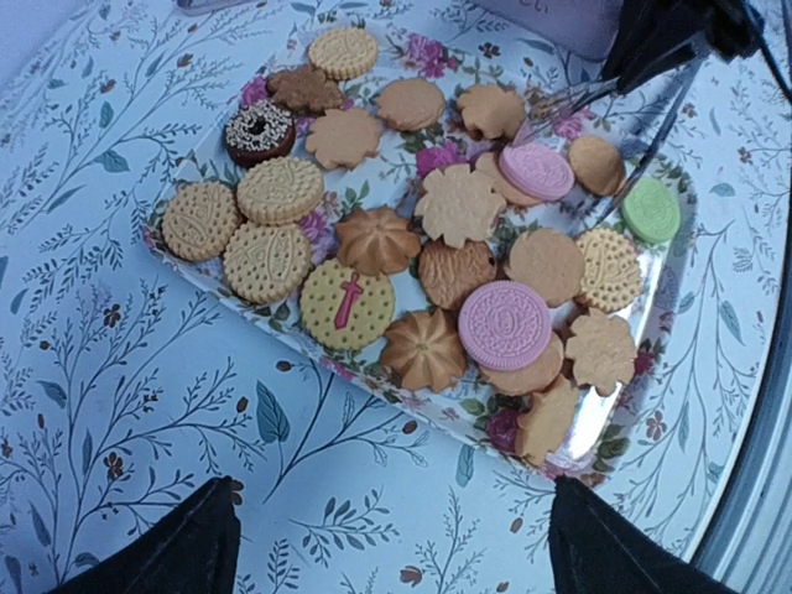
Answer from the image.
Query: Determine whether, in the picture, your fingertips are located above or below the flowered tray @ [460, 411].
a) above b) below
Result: b) below
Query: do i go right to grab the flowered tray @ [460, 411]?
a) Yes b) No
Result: a) Yes
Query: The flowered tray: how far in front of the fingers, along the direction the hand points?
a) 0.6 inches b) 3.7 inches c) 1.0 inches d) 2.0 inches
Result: b) 3.7 inches
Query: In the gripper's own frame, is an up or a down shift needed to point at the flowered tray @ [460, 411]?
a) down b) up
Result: a) down
